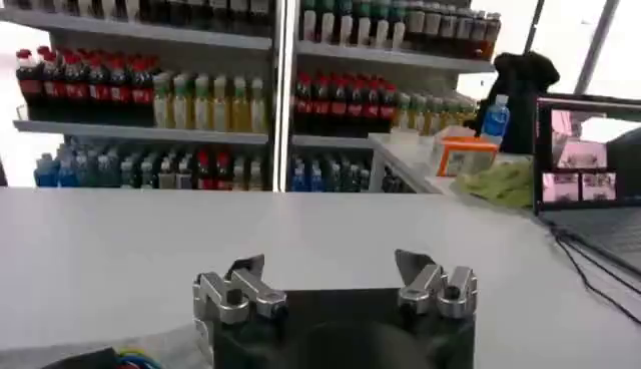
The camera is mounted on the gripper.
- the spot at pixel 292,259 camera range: 17.5 in.
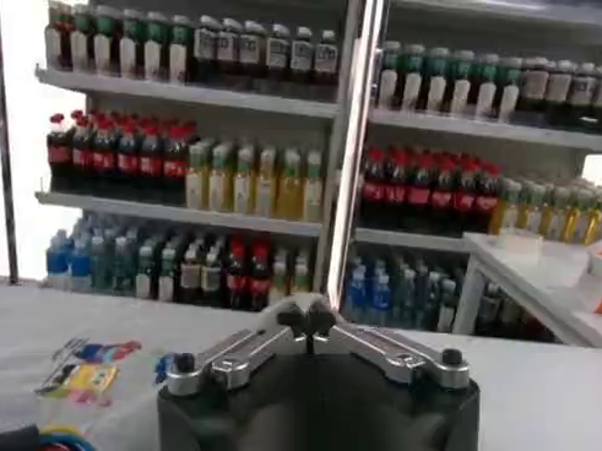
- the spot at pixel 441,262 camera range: 56.6 in.
